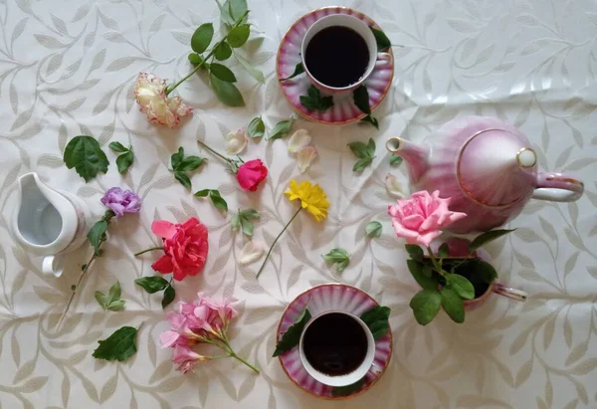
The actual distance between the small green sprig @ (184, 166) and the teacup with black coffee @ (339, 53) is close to 24.5 centimetres.
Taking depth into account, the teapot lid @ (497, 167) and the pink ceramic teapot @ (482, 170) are 1.7 centimetres apart.
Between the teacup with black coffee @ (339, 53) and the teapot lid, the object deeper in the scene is the teacup with black coffee.
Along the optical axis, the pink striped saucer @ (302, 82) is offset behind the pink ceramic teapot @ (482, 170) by 16.9 centimetres.
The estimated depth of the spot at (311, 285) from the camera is 97.2 centimetres.
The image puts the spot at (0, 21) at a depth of 101.9 centimetres.
